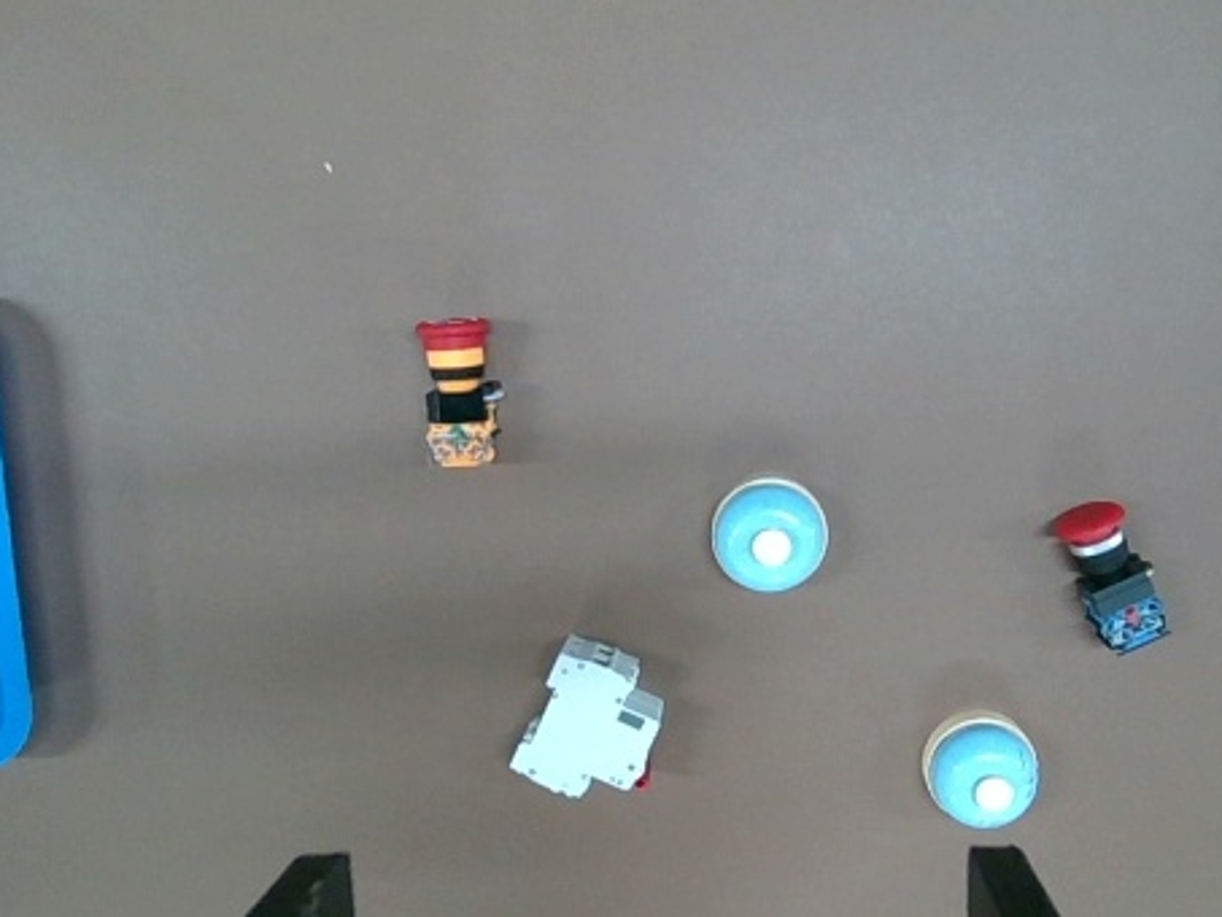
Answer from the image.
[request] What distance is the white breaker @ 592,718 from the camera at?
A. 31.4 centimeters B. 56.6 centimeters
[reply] B
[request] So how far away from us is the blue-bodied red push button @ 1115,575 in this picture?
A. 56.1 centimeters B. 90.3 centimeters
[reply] A
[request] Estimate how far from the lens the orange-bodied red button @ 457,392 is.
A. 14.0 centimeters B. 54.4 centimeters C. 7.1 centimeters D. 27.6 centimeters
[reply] B
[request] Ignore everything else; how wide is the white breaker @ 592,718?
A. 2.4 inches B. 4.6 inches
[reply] A
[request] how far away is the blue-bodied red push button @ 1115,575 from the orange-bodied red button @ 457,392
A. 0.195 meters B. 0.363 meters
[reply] B
